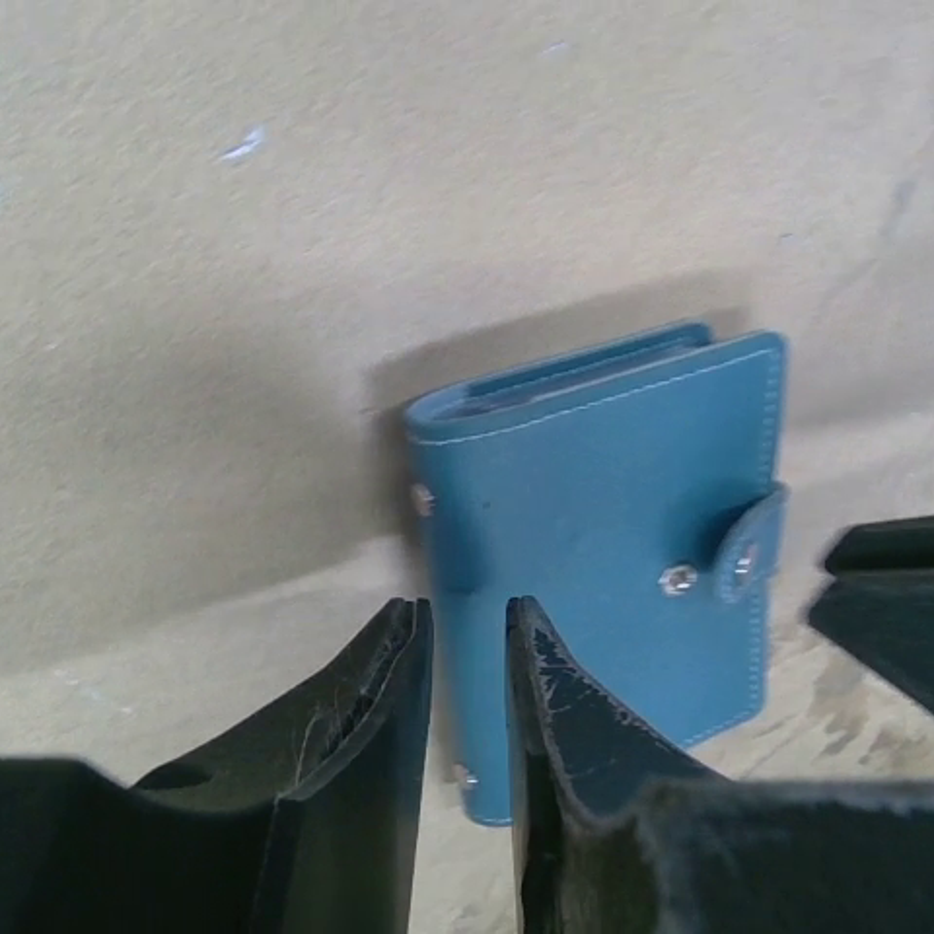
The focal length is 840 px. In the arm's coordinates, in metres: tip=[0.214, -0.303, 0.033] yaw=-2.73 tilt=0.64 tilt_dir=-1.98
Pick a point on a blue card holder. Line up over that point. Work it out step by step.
Blue card holder: at (598, 495)
Where the gripper would land: (434, 580)
Offset right in the image ≈ 0.031 m
Offset up in the image ≈ 0.015 m
Image right, in the arm's axes = (cos(yaw), sin(yaw)) = (cos(-2.73), sin(-2.73)) = (-0.916, -0.400)
Image up, in the arm's axes = (-sin(yaw), cos(yaw)) = (0.400, -0.916)
Move = offset right × image right + offset up × image up = 0.031 × (-0.916, -0.400) + 0.015 × (0.400, -0.916) = (-0.022, -0.026) m
New position = tip + move = (0.214, -0.303) + (-0.022, -0.026) = (0.192, -0.329) m
Length of the move = √((-0.022)² + (-0.026)²) = 0.034 m
Already lined up (within 0.02 m)? 0.034 ≥ 0.02, so no
